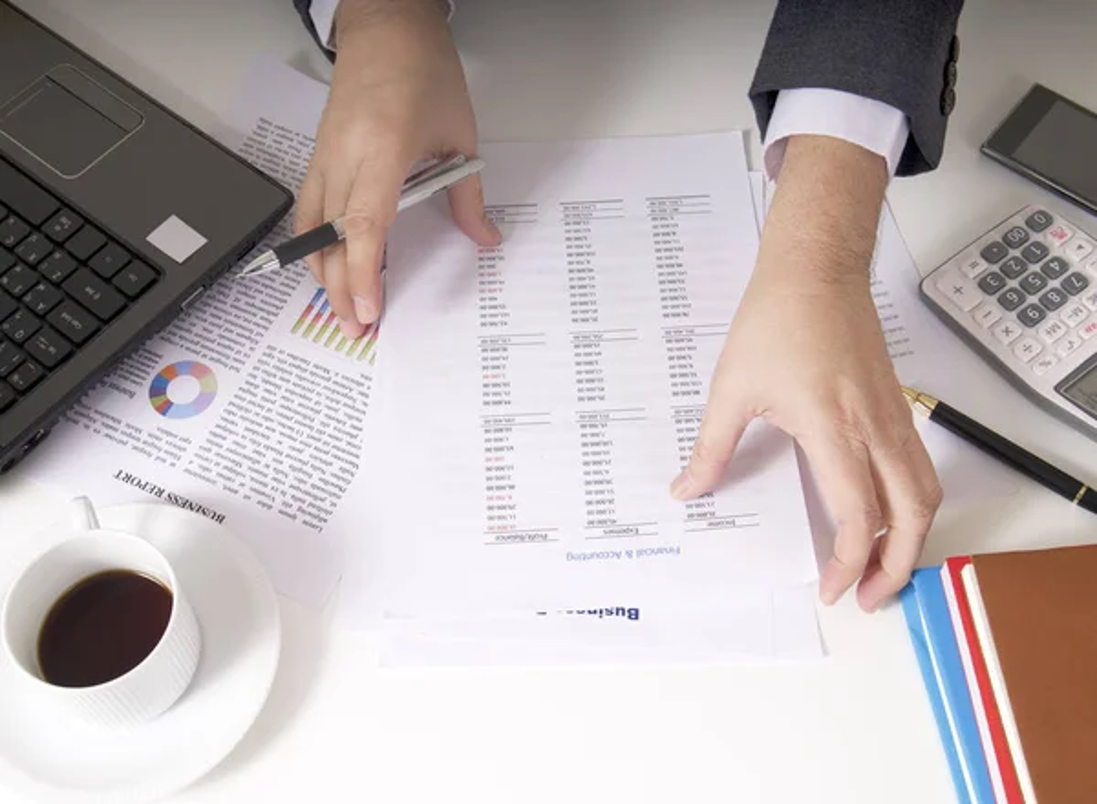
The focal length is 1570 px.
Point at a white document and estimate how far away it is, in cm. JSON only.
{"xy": [240, 388], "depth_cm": 83.5}
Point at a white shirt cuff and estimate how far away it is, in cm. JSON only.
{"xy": [834, 123], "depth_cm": 83.0}
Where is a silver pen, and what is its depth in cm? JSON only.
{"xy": [337, 227], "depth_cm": 84.3}
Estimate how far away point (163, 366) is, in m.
0.84
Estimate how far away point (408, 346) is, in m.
0.84
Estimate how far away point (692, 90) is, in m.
0.95
